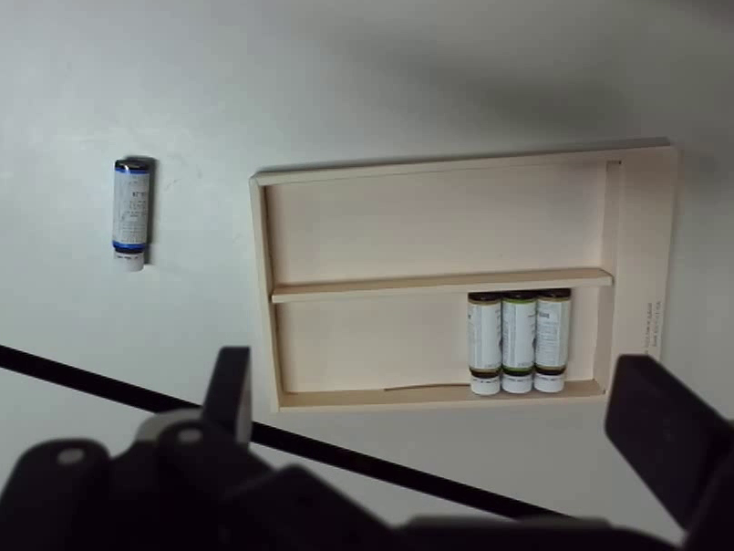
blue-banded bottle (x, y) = x=132, y=208
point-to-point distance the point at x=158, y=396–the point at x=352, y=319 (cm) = 16.8
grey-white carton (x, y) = Not in frame
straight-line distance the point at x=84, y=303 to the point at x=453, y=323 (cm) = 28.3
